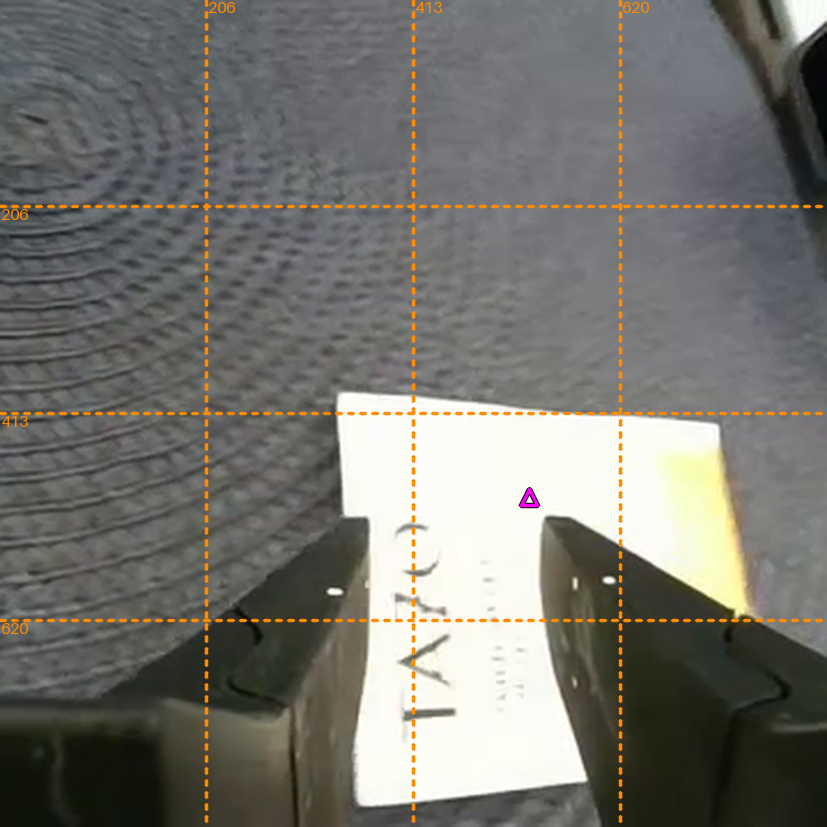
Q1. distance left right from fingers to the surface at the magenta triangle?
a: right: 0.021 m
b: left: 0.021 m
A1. a

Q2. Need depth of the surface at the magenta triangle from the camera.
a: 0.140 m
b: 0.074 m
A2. a

